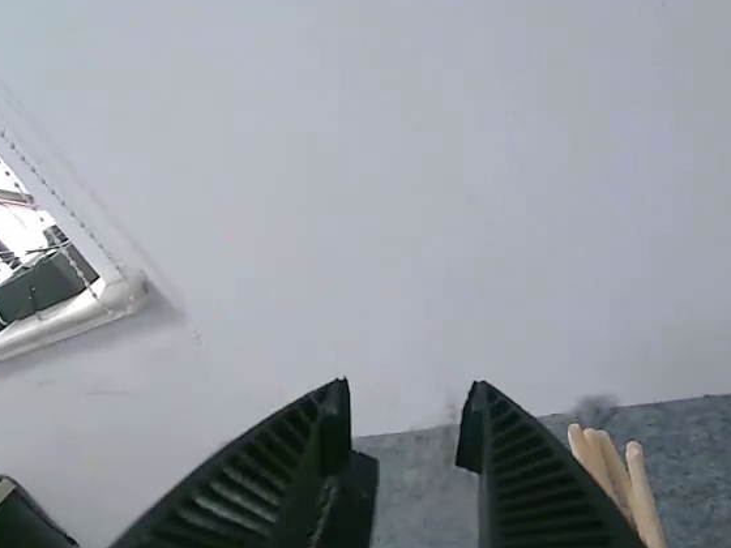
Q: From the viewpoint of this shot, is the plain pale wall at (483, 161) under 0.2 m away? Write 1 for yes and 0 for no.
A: 0
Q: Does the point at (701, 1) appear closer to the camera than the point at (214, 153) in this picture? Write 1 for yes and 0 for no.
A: 1
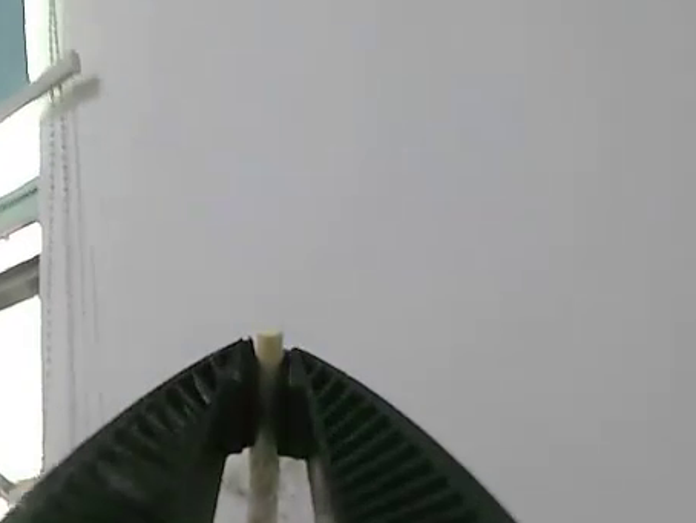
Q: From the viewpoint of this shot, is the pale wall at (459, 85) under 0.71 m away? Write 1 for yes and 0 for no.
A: 1
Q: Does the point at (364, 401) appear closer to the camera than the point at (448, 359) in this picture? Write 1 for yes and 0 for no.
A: 1
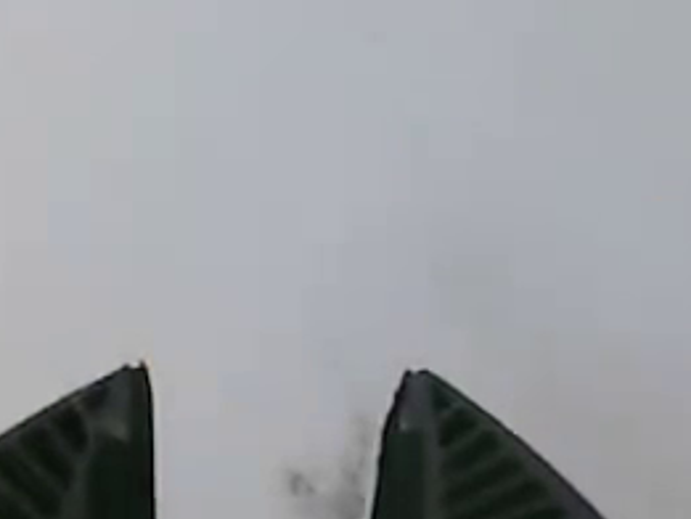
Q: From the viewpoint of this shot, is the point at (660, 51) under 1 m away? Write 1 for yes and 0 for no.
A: 1
